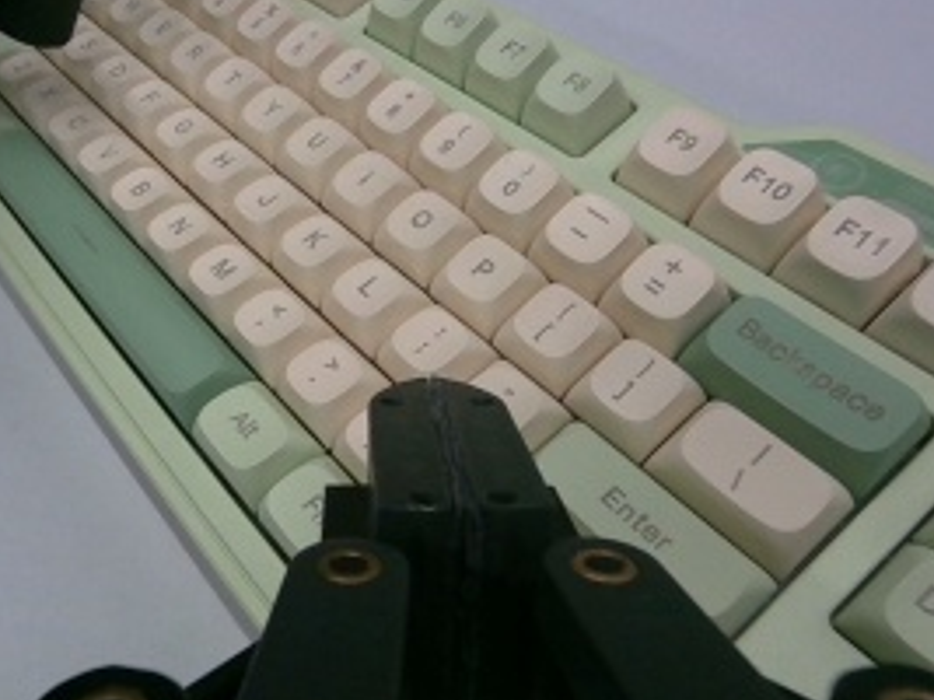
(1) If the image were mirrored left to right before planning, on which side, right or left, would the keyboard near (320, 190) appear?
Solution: right
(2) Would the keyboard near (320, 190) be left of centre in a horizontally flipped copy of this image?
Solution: no
